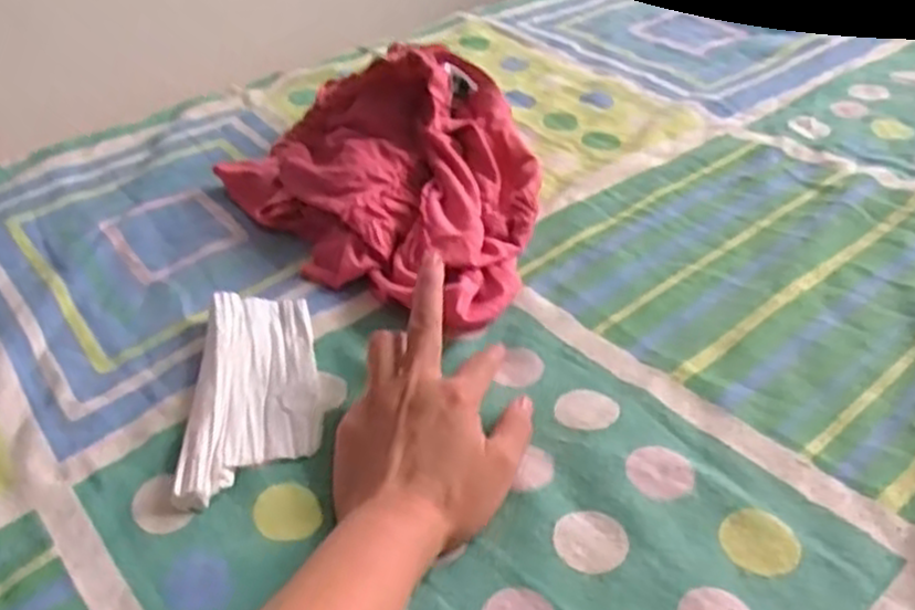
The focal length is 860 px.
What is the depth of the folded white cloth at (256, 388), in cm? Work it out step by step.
Edge pixels: (253, 296), (206, 507)
Real size: about 12.5 cm
Apparent size = sqrt((253 - 206)^2 + (507 - 296)^2) = 216 px
Distance from the camera = focal length * real size / apparent size = 860 * 12.5 / 216 = 49.8 cm
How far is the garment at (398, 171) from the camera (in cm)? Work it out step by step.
Edge pixels: (323, 85), (496, 316)
Real size: about 20.8 cm
Apparent size = sqrt((496 - 323)^2 + (316 - 85)^2) = 289 px
Distance from the camera = focal length * real size / apparent size = 860 * 20.8 / 289 = 61.9 cm
